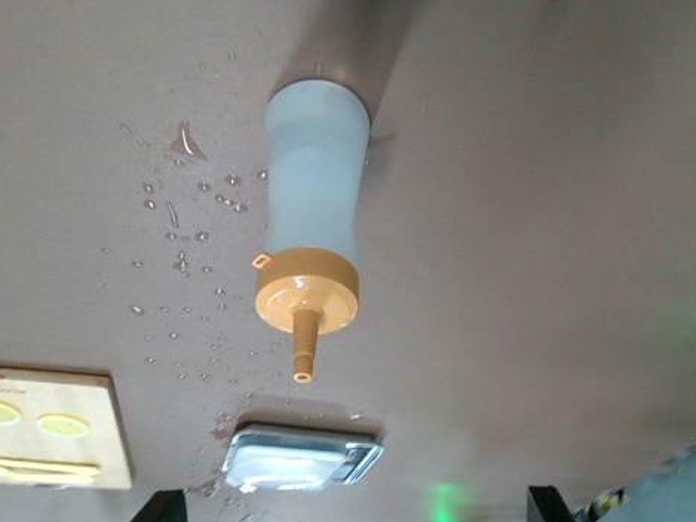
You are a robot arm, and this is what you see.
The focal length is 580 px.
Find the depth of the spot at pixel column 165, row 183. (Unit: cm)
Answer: 45 cm
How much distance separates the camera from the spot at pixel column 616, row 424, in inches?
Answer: 31 in
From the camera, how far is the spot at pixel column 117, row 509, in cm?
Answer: 102 cm
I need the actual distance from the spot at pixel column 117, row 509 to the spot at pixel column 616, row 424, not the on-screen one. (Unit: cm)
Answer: 85 cm
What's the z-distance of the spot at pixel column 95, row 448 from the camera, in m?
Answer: 0.78 m
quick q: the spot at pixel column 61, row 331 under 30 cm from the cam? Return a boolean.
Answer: false
